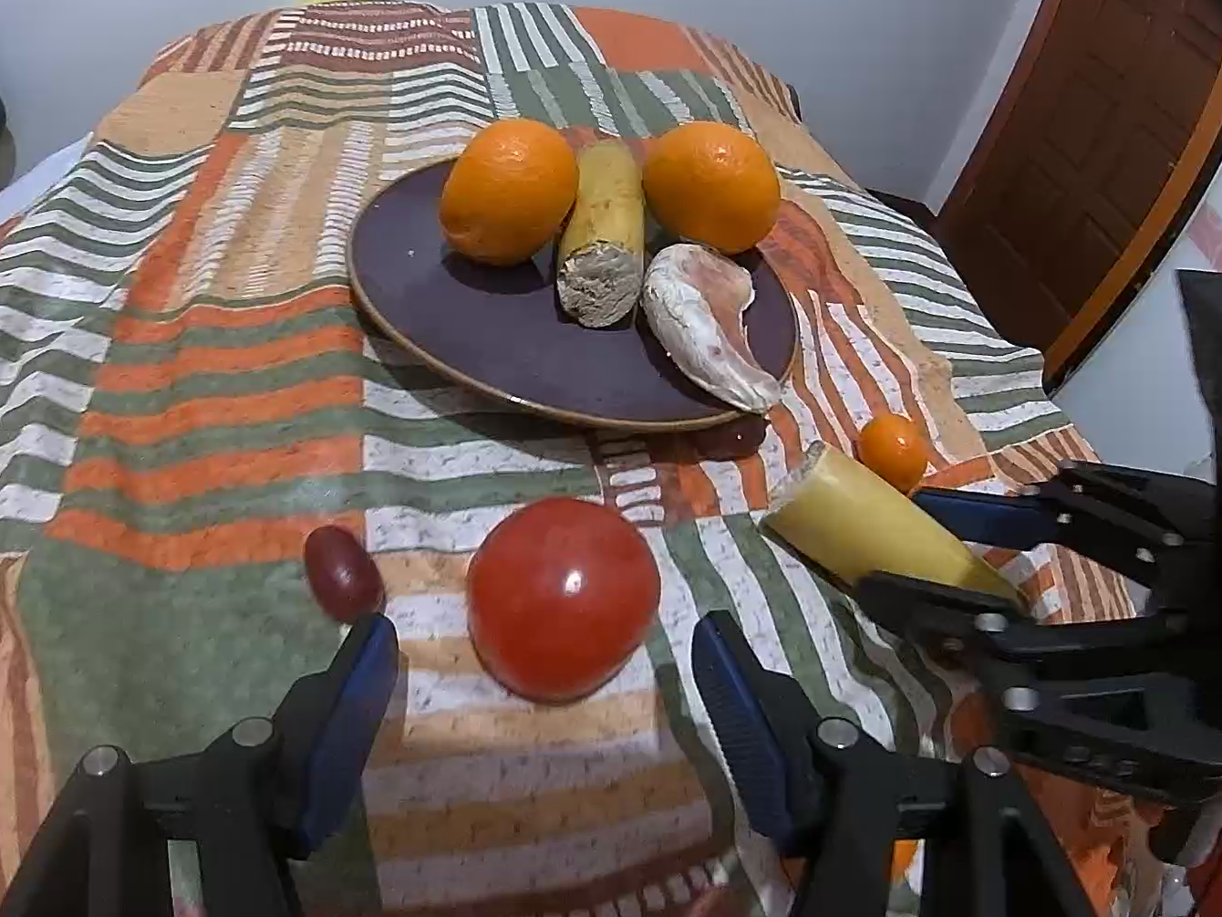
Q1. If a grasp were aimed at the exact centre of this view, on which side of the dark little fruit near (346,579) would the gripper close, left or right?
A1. right

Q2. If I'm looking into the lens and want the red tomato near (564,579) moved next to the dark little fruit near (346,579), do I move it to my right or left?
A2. right

